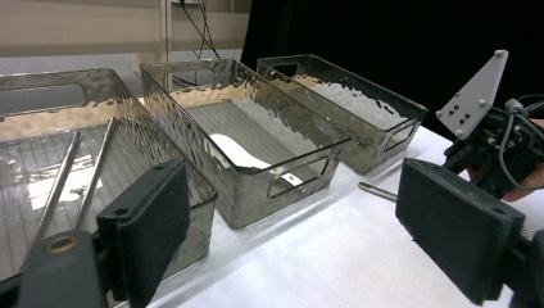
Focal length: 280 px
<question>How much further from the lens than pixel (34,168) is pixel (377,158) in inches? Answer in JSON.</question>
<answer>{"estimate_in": 3.9}</answer>
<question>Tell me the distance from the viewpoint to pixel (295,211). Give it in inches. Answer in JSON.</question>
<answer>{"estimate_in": 12.5}</answer>
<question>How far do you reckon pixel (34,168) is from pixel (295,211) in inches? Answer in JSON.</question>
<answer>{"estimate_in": 11.2}</answer>
